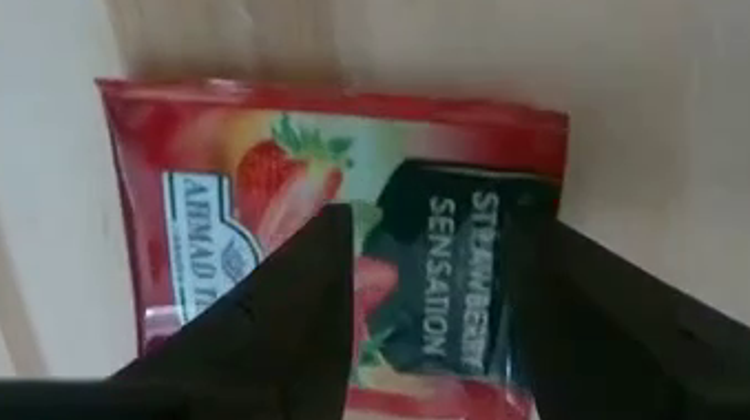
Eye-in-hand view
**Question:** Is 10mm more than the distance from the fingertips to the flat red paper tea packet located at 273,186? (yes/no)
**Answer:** No

